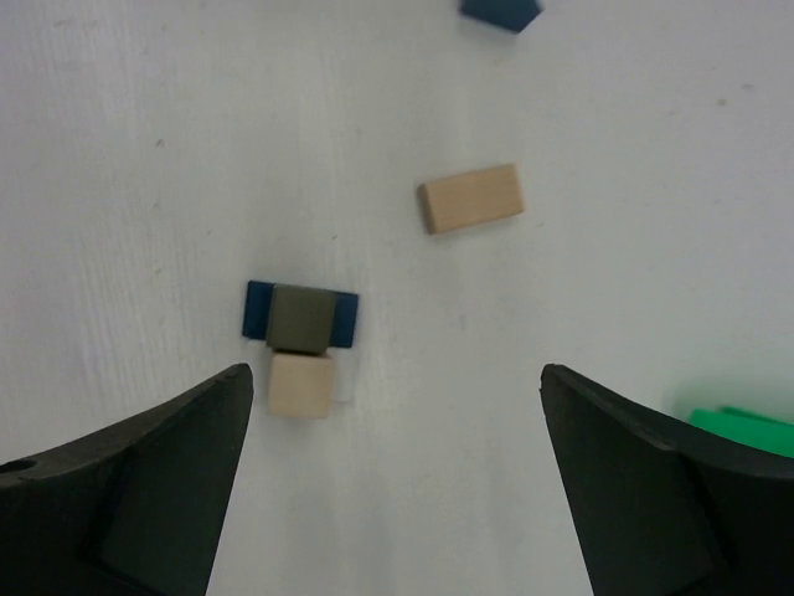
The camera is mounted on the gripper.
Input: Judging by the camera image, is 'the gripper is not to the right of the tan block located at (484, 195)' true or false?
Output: true
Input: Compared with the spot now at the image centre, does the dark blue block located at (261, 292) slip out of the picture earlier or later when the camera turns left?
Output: later
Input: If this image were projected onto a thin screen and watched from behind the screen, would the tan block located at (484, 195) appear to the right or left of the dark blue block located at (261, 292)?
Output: left
